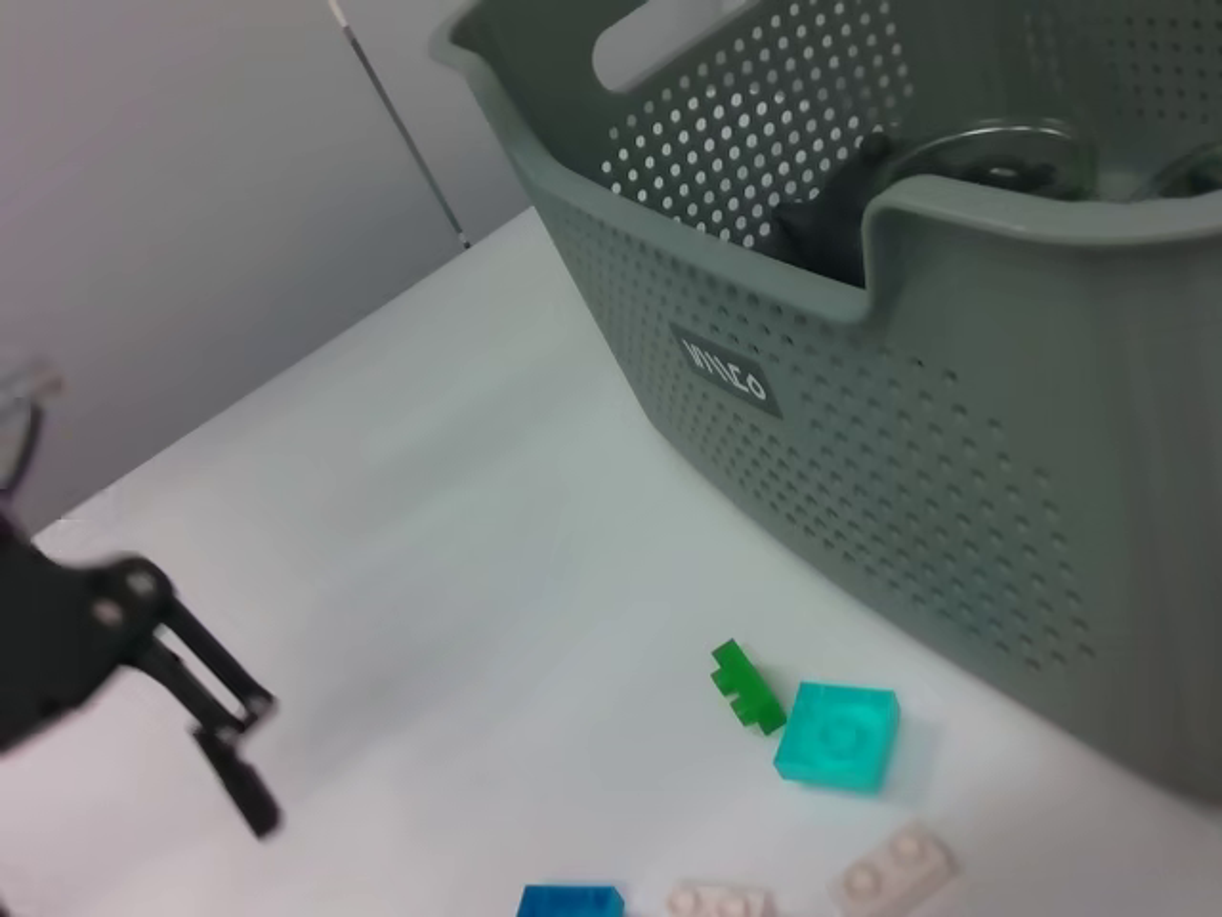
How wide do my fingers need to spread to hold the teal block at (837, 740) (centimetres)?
Around 3.3 cm across.
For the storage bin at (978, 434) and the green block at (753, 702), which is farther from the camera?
The green block is further away.
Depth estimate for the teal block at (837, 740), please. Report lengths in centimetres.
Looks like 36.2 cm.
